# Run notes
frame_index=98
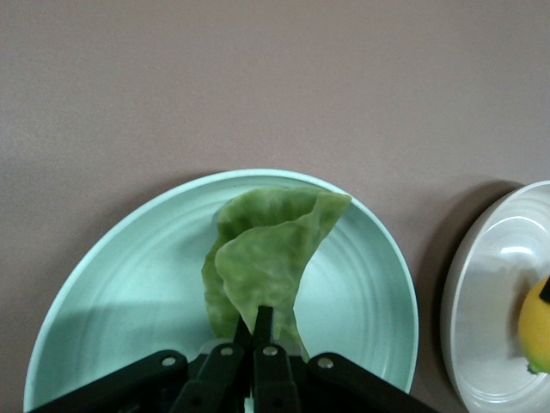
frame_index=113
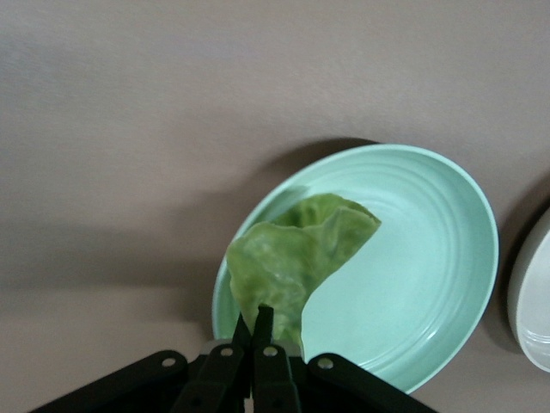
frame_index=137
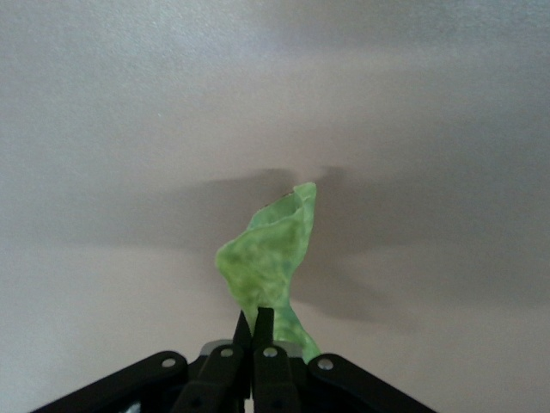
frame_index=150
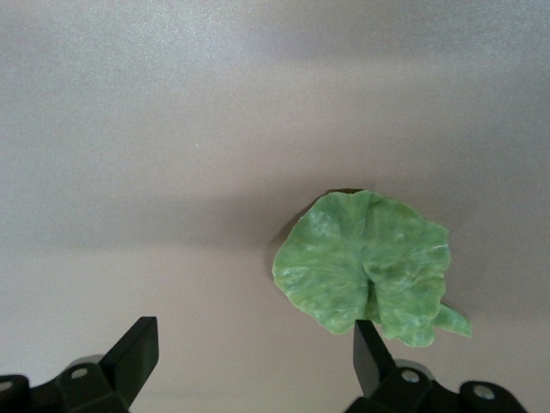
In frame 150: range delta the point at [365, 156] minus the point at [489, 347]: -64 millimeters
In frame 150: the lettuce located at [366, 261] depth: 226 millimeters
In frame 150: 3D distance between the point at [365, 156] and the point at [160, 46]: 129 millimeters
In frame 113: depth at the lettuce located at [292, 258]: 158 millimeters
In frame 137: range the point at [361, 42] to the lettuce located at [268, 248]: 110 millimeters
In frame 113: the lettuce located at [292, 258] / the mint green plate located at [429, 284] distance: 144 millimeters
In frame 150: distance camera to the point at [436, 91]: 177 millimeters
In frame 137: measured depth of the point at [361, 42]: 161 millimeters
